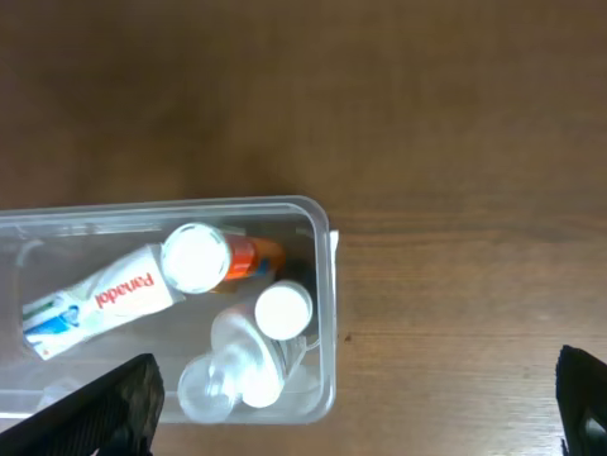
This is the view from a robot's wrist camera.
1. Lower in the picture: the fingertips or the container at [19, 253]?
The fingertips.
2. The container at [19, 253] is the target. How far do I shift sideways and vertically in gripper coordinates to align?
0.301 metres left, then 0.108 metres down.
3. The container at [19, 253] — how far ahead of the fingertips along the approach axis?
About 0.258 metres.
